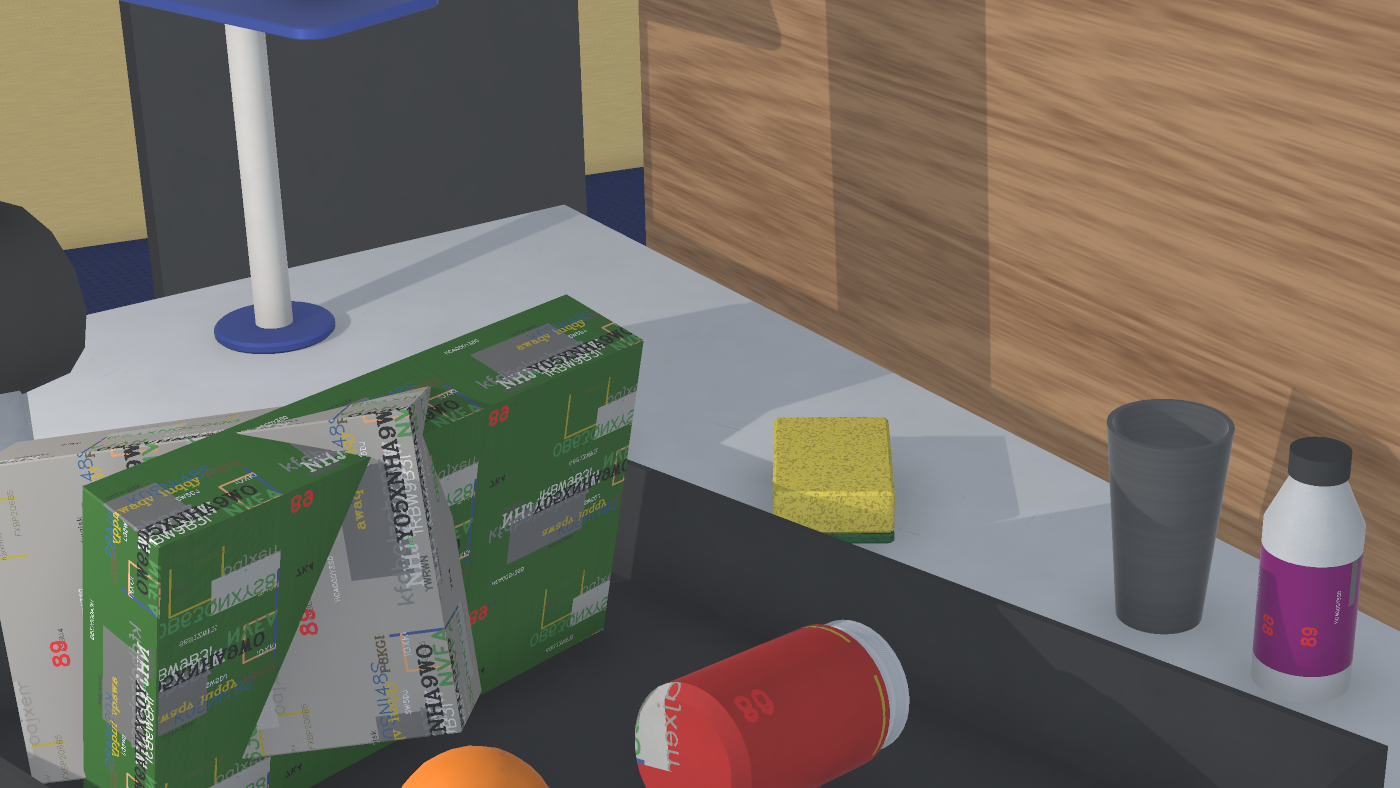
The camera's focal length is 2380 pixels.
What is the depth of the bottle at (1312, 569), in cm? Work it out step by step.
True size ~ 4.9 cm
Edges: (1259, 565), (1360, 574)
Size in the image = sqrt((1360 - 1259)**2 + (574 - 565)**2) = 101 px
Distance from the camera = focal length * true size / size in the image = 2380 * 4.9 / 101 = 115.5 cm
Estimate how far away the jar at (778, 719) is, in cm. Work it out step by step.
True size ~ 13.2 cm
Edges: (641, 776), (902, 669)
Size in the image = sqrt((902 - 641)**2 + (776 - 669)**2) = 282 px
Distance from the camera = focal length * true size / size in the image = 2380 * 13.2 / 282 = 111.4 cm
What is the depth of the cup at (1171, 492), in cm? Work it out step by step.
True size ~ 12.4 cm
Edges: (1171, 399), (1171, 633)
Size in the image = 633 - 399 = 234 px
Distance from the camera = focal length * true size / size in the image = 2380 * 12.4 / 234 = 126.1 cm
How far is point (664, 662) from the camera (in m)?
1.245
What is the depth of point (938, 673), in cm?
118.7
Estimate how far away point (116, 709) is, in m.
1.058
